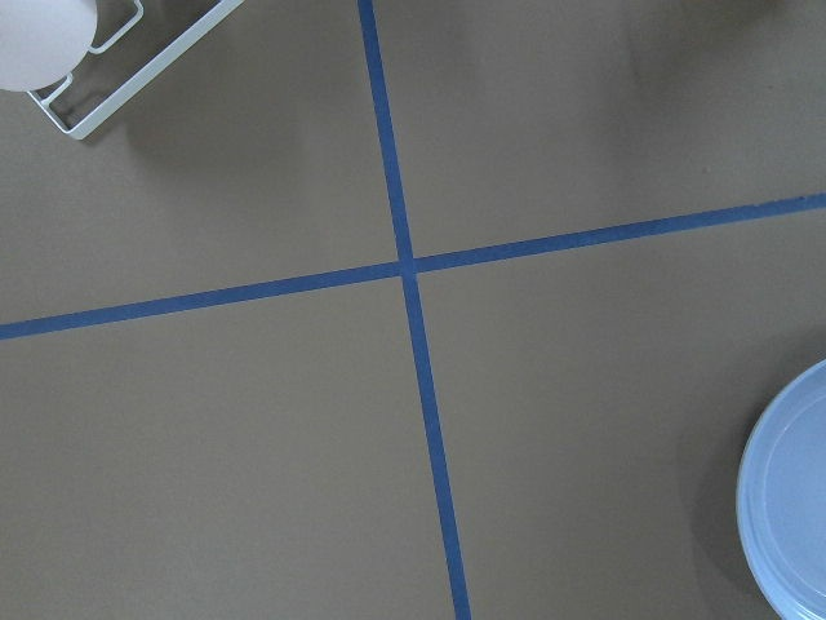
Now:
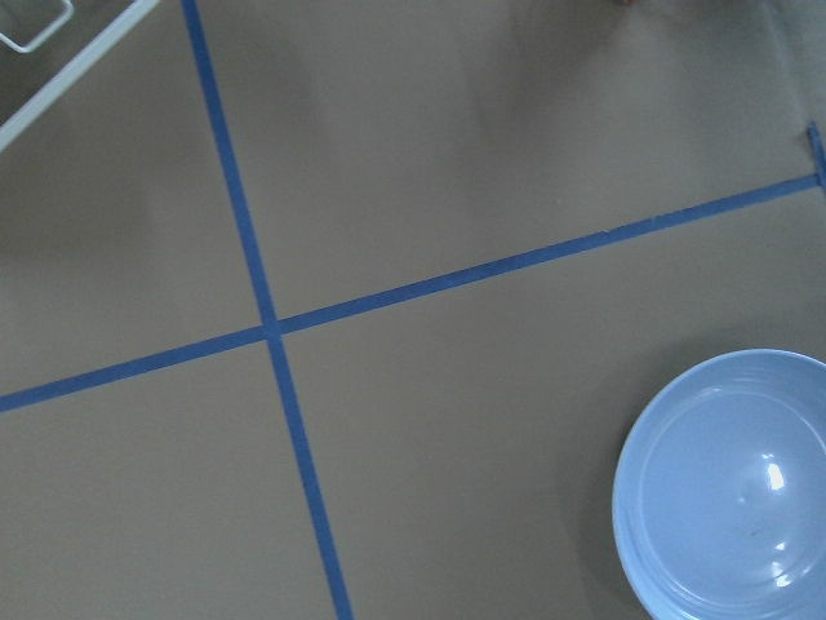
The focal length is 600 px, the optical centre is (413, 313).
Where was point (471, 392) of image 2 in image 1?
[598, 351]
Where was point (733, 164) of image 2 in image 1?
out of view
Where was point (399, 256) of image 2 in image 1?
[539, 207]
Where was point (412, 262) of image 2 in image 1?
[552, 215]
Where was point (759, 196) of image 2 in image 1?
out of view
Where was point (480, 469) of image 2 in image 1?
[600, 429]
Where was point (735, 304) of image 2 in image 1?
out of view
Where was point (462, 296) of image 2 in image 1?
[599, 254]
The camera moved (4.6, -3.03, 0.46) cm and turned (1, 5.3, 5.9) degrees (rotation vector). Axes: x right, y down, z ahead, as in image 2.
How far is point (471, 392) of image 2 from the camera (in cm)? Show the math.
In image 1: (598, 351)
Lens distortion: small
Corrected for the turn = (598, 351) rotated by (-1, -5.3, -5.9) degrees = (542, 345)
Parallax in x = 542 − 471 = 71 px
Pixels from centre = 542 − 413 = 129 px
Depth = (focal length × move right − pixels from centre × move ahead) ÷ parallax = (600 × 4.6 − 129 × 0.46) ÷ 71 = (2760 − 59.34) ÷ 71 = 2700.66 ÷ 71 = 38.0 cm
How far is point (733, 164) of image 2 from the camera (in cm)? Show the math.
In image 1: out of view, so can't triangulate
Estimated depth ≈ 41.4 cm
